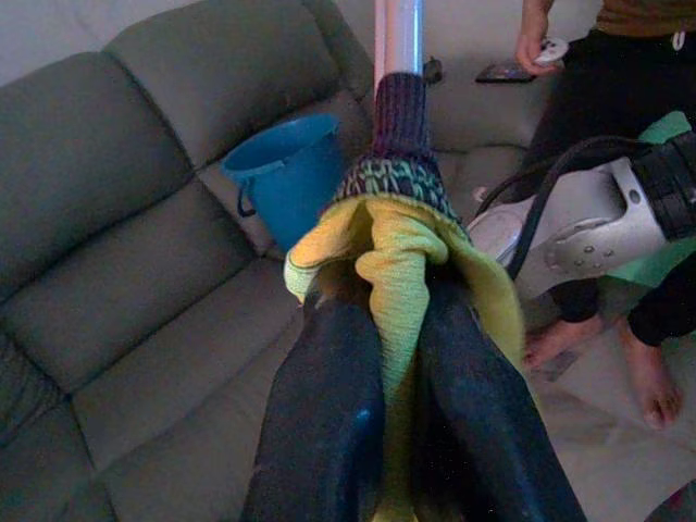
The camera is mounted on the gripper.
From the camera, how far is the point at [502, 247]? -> About 27.1 centimetres.
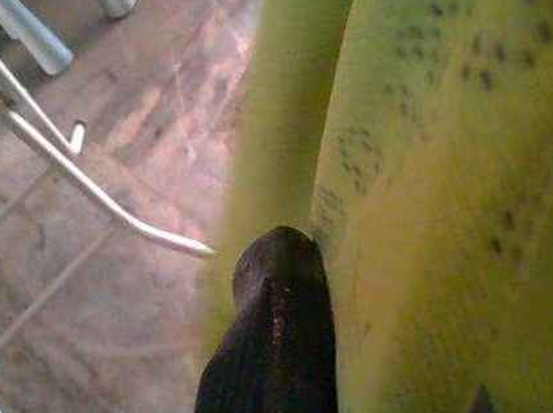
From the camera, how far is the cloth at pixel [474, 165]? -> About 6.0 centimetres.
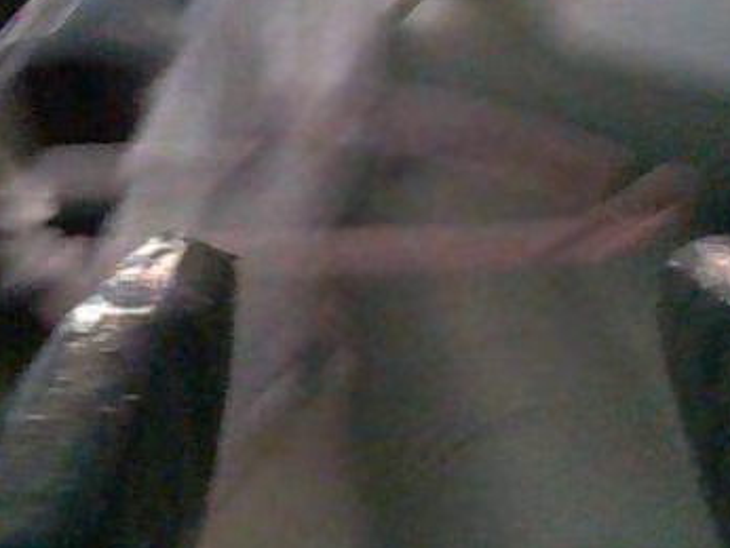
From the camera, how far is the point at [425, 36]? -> About 95.9 centimetres.
